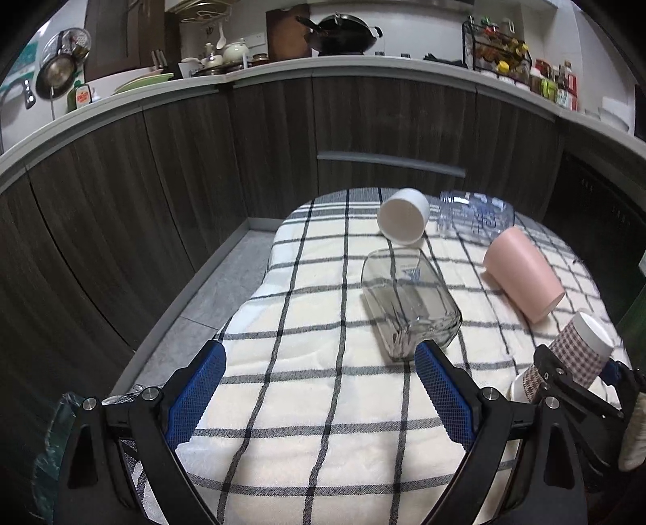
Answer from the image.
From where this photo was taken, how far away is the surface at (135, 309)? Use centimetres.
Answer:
About 62.5 cm
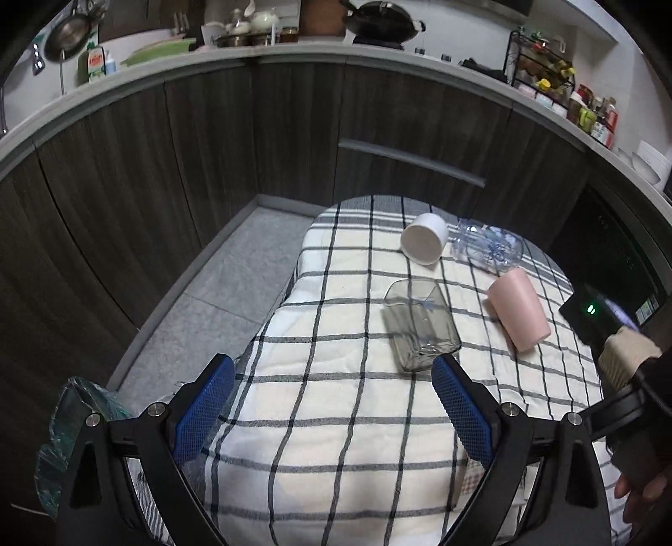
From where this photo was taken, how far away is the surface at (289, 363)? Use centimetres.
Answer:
About 27.0 cm
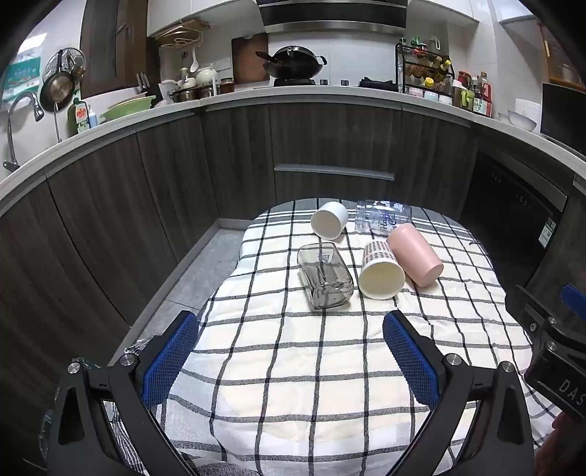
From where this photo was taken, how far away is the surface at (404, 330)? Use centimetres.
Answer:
About 8.7 cm
